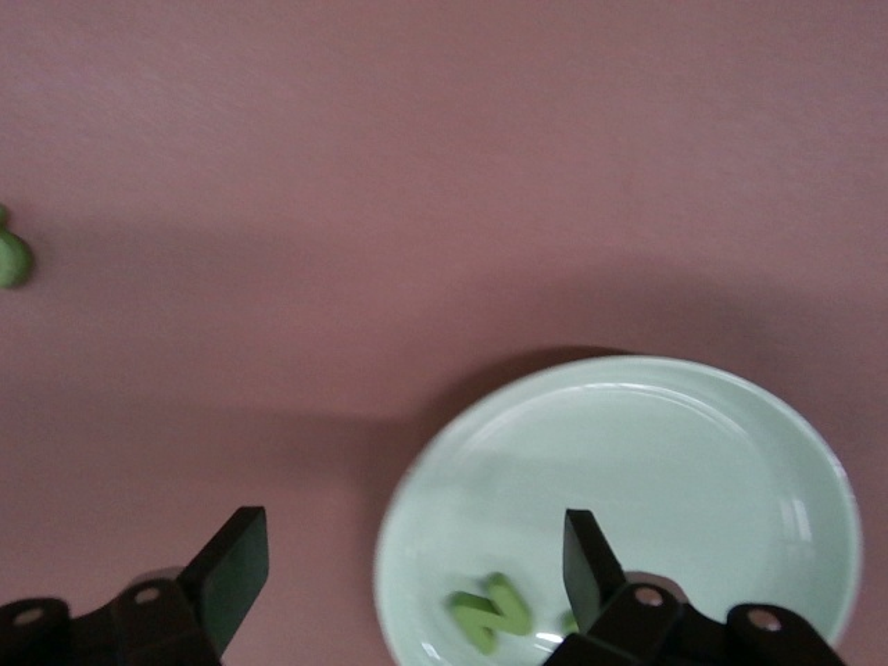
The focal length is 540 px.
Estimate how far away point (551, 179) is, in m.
0.210
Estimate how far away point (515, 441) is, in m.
0.230
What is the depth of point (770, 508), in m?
0.236
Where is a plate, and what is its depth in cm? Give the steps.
Location: (713, 489)
Edges: (382, 525), (851, 490)
Span in pixels = sqrt((851 - 382)^2 + (525 - 490)^2) = 470 px
Physical span: about 18.6 cm
Depth = focal length * physical span / span in pixels = 540 * 18.6 / 470 = 21.4 cm
